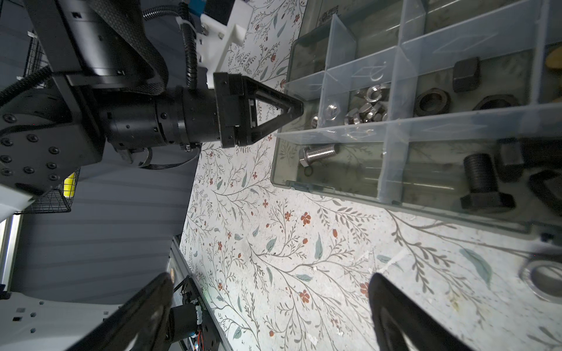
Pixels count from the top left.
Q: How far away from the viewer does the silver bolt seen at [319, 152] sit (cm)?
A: Approximately 26.0 cm
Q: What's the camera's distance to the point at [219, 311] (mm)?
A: Approximately 412 mm
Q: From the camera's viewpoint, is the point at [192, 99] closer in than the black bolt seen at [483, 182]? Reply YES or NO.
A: NO
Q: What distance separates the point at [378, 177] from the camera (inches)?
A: Approximately 8.5 in
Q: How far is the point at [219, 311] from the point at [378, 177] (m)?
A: Approximately 0.401 m
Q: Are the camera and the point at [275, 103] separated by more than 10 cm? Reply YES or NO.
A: YES
